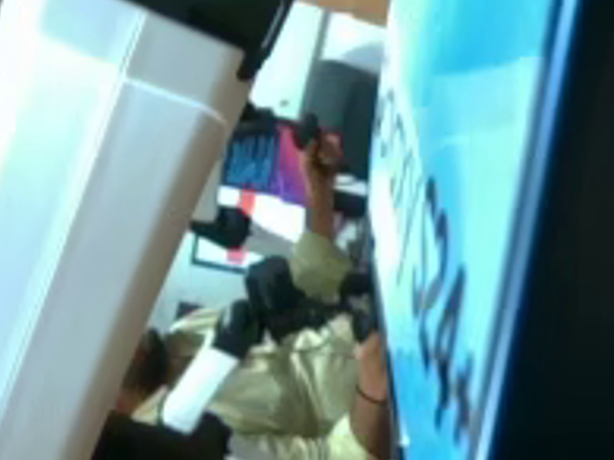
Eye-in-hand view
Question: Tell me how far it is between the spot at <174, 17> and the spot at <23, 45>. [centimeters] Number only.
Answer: 3.6

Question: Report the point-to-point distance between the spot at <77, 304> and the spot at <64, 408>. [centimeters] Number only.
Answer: 3.3

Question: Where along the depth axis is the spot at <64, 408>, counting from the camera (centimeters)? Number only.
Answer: 28.5

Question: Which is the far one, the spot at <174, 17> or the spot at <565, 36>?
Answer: spot at <174, 17>

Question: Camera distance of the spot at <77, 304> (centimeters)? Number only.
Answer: 26.9

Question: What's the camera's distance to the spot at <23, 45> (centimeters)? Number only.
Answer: 24.0

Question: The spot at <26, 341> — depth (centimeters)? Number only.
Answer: 27.5

